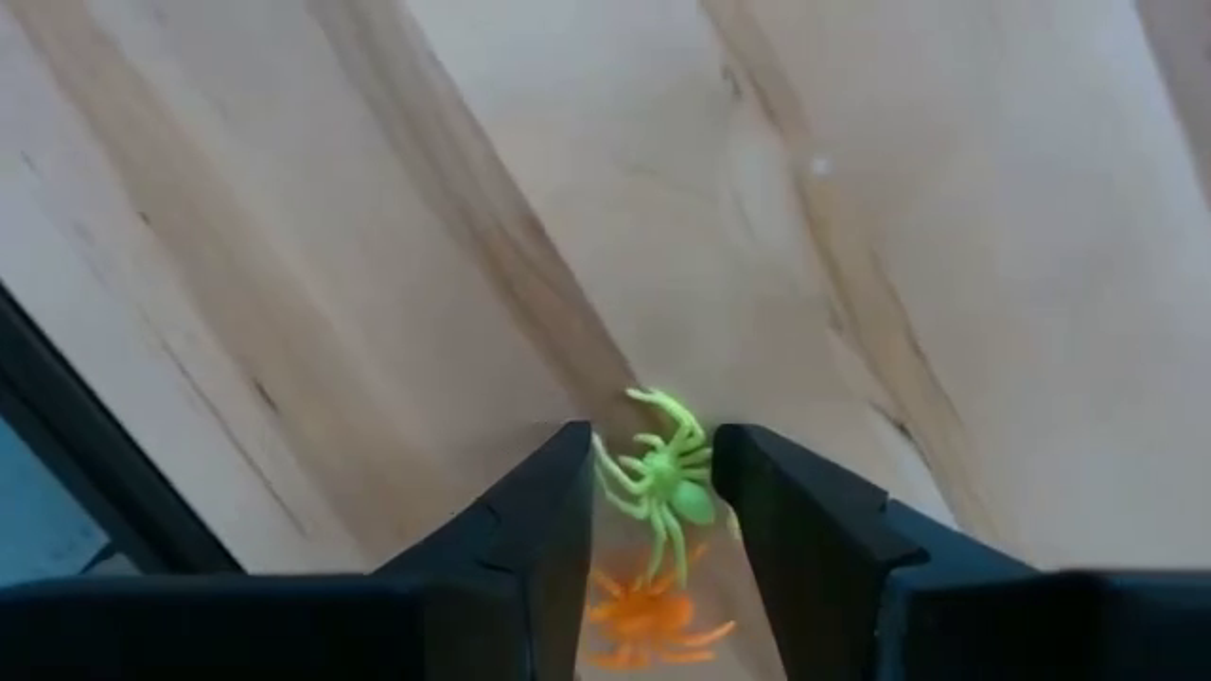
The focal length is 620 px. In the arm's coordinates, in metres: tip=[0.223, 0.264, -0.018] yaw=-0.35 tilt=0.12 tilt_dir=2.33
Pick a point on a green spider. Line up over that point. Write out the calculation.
Green spider: pixel (659, 479)
Going straight down, the gripper lands at: (677, 445)
Offset right in the image: about -0.003 m
Offset up in the image: about -0.001 m
Image right, in the arm's axes = (cos(yaw), sin(yaw)) = (cos(-0.35), sin(-0.35)) = (0.939, -0.343)
Image up, in the arm's axes = (-sin(yaw), cos(yaw)) = (0.343, 0.939)
Move = offset right * image right + offset up * image up = -0.003 * (0.939, -0.343) + (-0.001) * (0.343, 0.939) = (-0.003, 0.000) m
Target = tip + move = (0.223, 0.264) + (-0.003, 0.000) = (0.220, 0.264) m
Distance to move = sqrt((-0.003)^2 + 0.000^2) = 0.003 m
Lined up to begin with (within 0.02 m)? 0.003 < 0.02, so yes
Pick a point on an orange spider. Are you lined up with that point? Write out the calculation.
Orange spider: pixel (644, 615)
Going straight down, the gripper lands at: (677, 445)
Offset right in the image: about -0.006 m
Offset up in the image: about -0.029 m
Image right, in the arm's axes = (cos(yaw), sin(yaw)) = (cos(-0.35), sin(-0.35)) = (0.939, -0.343)
Image up, in the arm's axes = (-sin(yaw), cos(yaw)) = (0.343, 0.939)
Move = offset right * image right + offset up * image up = -0.006 * (0.939, -0.343) + (-0.029) * (0.343, 0.939) = (-0.016, -0.025) m
Target = tip + move = (0.223, 0.264) + (-0.016, -0.025) = (0.207, 0.239) m
Distance to move = sqrt((-0.016)^2 + (-0.025)^2) = 0.030 m
Lined up (within 0.02 m)? 0.030 >= 0.02, so no
